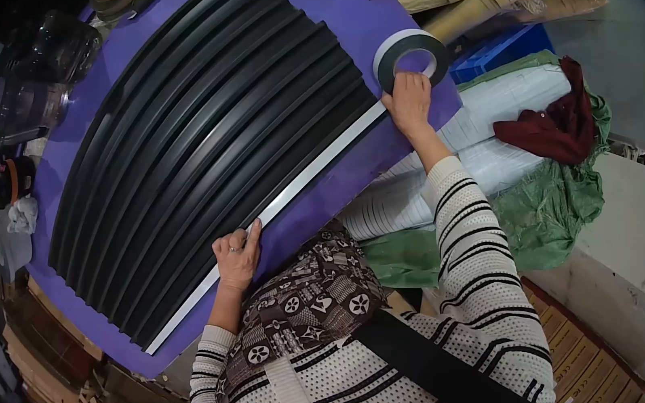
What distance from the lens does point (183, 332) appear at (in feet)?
1.515

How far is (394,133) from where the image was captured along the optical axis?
43.4 cm

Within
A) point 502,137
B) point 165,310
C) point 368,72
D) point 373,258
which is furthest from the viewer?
point 373,258

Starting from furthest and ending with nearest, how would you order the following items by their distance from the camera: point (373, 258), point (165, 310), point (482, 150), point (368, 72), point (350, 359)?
point (373, 258), point (482, 150), point (165, 310), point (368, 72), point (350, 359)

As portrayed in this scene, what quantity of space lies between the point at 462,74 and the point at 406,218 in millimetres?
684

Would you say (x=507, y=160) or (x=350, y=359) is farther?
(x=507, y=160)

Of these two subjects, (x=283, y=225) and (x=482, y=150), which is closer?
(x=283, y=225)

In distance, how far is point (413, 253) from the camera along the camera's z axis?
890mm

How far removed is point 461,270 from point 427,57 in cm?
36.0

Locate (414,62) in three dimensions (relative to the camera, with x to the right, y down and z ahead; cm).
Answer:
(16.1, -25.2, 37.4)

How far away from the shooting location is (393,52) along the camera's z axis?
317 millimetres

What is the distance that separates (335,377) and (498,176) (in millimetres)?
748

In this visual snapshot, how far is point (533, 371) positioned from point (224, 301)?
0.433m

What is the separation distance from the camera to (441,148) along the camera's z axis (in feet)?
1.183

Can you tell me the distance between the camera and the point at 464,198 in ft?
0.959

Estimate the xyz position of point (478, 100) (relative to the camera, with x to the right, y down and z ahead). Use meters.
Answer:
(0.441, -0.299, 0.572)

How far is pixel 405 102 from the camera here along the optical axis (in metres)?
0.373

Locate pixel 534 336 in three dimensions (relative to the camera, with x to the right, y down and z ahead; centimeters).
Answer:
(18.2, 11.3, 13.0)

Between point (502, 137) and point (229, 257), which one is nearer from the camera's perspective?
point (229, 257)

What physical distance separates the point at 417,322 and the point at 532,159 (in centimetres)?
71.4

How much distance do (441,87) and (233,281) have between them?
544 mm

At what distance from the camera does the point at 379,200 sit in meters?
0.913

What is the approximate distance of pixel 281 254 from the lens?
0.480m
